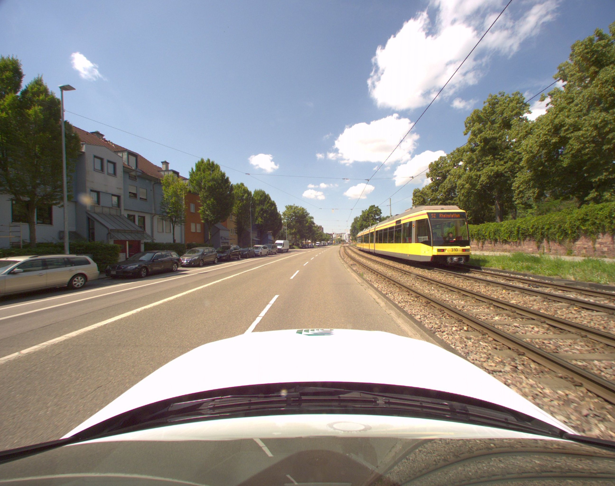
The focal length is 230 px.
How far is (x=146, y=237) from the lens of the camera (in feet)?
63.2

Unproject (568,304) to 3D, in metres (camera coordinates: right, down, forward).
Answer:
(5.87, 1.41, 5.26)

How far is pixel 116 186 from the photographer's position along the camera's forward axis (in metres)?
19.5

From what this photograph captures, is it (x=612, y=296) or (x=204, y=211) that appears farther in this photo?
(x=204, y=211)

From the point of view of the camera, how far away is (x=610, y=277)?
690cm

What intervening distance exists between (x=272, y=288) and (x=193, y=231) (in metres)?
29.0

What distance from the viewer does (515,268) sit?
9.80 meters

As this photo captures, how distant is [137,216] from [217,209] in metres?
8.39

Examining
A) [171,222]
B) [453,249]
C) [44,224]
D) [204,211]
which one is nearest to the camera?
[453,249]

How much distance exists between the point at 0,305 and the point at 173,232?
2130 cm

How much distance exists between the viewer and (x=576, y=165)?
18.4m

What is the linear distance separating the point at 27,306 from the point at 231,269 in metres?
9.02

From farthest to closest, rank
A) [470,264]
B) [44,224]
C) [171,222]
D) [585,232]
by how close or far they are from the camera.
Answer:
[171,222]
[44,224]
[585,232]
[470,264]

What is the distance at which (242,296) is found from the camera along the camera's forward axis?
21.9ft

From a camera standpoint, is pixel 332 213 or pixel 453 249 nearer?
pixel 453 249

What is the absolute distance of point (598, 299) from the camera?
5.81m

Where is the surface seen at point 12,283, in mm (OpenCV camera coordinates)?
(-10181, 1416, 7820)

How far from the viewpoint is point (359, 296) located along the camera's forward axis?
652 centimetres

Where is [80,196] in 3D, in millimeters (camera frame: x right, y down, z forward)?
(-17380, -3362, 17250)

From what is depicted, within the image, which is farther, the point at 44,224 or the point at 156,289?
the point at 44,224

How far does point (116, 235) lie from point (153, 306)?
15.8 m

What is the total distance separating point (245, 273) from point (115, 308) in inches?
245

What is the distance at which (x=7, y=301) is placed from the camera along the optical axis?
25.4 feet
